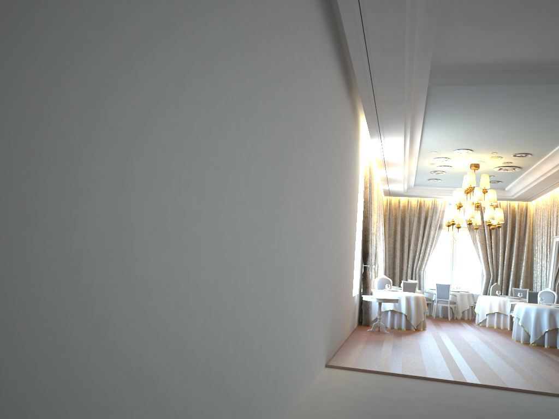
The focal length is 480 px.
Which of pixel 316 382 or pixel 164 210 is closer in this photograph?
pixel 164 210

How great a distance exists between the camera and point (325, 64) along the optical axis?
5.68m

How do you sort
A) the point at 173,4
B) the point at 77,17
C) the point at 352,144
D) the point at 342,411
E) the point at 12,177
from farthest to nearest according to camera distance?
the point at 352,144
the point at 342,411
the point at 173,4
the point at 77,17
the point at 12,177

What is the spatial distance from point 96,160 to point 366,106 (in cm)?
699

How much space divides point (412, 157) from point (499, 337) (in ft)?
15.6

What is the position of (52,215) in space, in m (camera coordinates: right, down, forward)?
(-0.65, 0.02, 1.39)

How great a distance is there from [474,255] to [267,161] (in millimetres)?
22109

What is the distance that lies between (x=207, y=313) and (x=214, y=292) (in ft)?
0.44

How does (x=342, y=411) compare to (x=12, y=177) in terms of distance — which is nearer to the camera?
(x=12, y=177)

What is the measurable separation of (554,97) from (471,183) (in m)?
4.64

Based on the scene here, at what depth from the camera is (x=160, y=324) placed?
2042mm

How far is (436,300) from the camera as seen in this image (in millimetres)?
14895

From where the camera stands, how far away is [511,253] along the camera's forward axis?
55.1 ft

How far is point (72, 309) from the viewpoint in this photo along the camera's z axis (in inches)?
58.6

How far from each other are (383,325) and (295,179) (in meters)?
7.21

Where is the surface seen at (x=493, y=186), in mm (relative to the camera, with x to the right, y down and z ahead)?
(6929, -752, 15694)

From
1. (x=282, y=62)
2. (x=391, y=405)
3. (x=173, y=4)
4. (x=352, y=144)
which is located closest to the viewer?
(x=173, y=4)

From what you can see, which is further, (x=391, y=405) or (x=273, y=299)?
(x=391, y=405)

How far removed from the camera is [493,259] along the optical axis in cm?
1667

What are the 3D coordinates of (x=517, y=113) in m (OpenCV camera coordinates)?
(4.25, -1.72, 8.63)

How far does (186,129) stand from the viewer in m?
2.20

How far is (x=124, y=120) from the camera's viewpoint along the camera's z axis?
5.63ft

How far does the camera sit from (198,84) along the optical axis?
2301mm
